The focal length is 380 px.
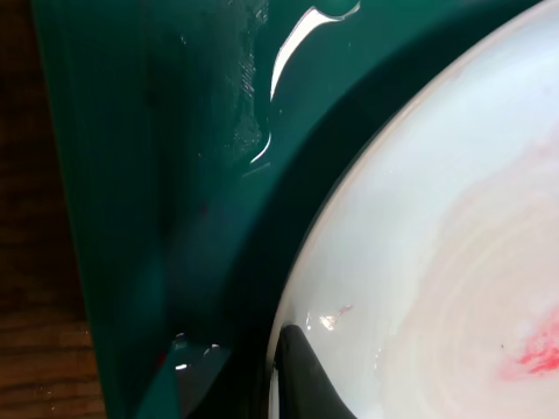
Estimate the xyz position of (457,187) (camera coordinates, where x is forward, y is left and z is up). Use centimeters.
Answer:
(9.5, -4.4, 0.5)

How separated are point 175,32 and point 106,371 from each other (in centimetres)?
8.3

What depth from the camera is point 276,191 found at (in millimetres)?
87

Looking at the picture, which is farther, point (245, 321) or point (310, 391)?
point (245, 321)

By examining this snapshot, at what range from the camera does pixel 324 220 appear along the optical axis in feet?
0.299

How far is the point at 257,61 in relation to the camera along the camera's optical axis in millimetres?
77

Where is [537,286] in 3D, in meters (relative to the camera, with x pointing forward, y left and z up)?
(0.111, -0.075, -0.023)

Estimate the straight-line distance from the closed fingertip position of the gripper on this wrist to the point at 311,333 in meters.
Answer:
0.013

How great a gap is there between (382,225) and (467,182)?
0.024 m

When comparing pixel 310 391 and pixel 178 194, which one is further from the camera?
pixel 178 194

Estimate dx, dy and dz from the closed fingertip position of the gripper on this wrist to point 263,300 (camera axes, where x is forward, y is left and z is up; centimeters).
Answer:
(0.0, 0.1, 1.1)

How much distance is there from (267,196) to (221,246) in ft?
0.052

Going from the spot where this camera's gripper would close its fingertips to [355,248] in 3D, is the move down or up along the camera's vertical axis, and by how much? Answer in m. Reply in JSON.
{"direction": "up", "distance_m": 0.025}

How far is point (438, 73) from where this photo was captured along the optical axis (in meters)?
0.086

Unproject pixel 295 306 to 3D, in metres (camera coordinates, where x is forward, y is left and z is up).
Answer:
(0.096, -0.004, -0.025)

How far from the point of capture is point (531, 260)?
108 millimetres

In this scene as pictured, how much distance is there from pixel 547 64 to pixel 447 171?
3.4cm

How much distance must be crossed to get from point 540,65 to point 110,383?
13.2 centimetres

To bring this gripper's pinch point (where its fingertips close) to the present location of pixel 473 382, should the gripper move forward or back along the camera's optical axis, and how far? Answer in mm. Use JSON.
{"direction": "forward", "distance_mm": 23}

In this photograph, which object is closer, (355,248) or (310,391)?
(310,391)

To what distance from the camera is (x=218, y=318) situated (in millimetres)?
94

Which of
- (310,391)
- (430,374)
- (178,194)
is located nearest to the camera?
(310,391)

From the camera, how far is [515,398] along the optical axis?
0.411ft

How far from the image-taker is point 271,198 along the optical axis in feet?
0.288

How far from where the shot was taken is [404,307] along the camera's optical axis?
104 mm

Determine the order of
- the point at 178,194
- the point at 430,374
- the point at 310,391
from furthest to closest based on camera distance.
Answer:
the point at 430,374 → the point at 178,194 → the point at 310,391

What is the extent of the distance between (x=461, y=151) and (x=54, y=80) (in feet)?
0.299
